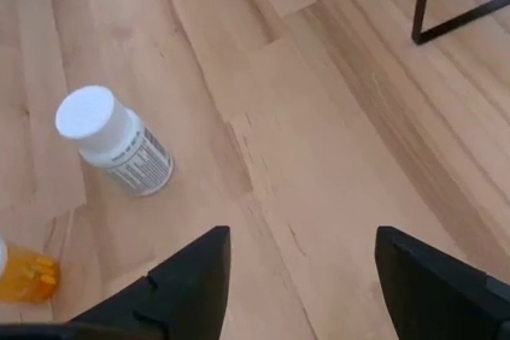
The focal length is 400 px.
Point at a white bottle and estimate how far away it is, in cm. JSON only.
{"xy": [117, 142], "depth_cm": 27.4}
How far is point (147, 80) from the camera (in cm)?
39.6
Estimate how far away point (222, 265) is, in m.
0.091
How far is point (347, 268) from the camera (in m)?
0.280
